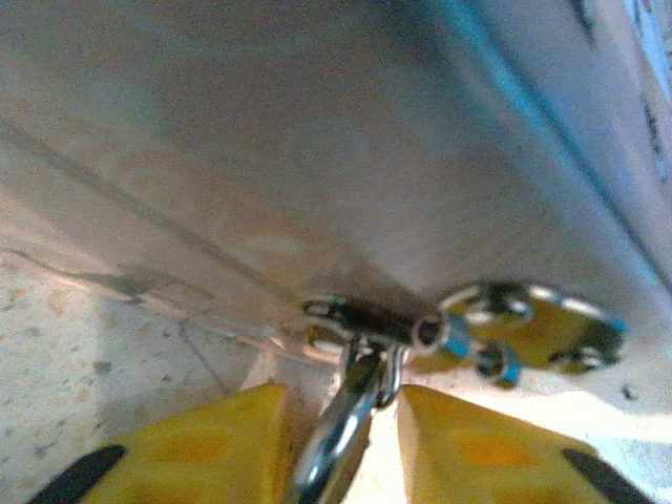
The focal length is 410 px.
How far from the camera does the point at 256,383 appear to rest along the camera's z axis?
10.1 centimetres

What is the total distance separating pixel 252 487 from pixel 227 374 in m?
0.04

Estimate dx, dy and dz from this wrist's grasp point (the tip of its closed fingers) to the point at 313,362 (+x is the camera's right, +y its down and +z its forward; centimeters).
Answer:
(-0.7, -0.5, 1.6)

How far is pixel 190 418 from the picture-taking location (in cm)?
7.1

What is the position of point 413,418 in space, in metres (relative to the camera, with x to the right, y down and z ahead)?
(0.014, 0.029, 0.072)

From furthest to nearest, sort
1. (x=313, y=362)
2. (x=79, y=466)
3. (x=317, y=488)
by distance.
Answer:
(x=313, y=362), (x=317, y=488), (x=79, y=466)

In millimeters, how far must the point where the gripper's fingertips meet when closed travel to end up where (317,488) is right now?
20

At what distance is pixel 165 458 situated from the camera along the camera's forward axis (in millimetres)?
60

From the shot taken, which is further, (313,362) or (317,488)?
(313,362)

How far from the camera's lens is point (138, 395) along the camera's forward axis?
8.3cm

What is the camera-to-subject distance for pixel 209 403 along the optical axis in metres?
0.08

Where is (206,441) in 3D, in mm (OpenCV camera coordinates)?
(-22, 33, 70)

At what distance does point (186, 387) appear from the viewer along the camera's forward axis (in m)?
0.09

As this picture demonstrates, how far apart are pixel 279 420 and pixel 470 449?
0.04 m

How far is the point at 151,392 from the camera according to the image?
8.5cm

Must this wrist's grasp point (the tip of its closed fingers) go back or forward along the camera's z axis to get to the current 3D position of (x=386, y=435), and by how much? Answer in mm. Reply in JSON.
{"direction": "forward", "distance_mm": 34}

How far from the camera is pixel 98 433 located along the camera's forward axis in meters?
0.08

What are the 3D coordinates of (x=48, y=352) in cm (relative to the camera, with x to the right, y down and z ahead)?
(-5.3, 1.8, 7.4)

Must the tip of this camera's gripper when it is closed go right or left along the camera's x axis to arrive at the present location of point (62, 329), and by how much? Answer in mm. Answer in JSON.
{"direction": "left", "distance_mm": 53}

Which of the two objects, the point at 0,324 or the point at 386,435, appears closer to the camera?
the point at 0,324

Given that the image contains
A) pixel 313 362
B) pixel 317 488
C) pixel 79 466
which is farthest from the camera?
pixel 313 362

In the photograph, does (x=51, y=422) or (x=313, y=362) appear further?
(x=313, y=362)

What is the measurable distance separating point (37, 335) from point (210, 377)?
35mm

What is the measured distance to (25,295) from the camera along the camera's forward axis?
0.07 m

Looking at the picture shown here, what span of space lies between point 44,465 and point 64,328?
0.02 meters

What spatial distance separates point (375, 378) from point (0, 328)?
0.07 metres
